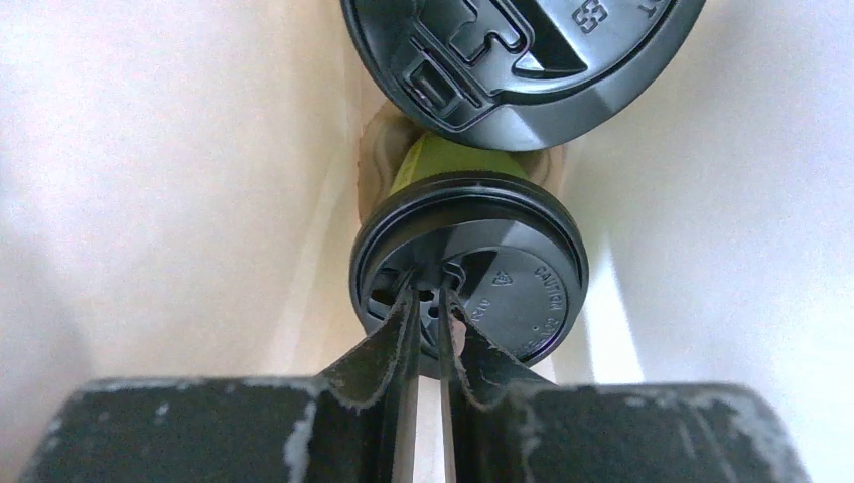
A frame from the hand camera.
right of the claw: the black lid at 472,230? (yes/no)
Yes.
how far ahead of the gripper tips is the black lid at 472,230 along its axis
The approach depth from the fingertips to the black lid at 472,230 is about 1.6 centimetres.
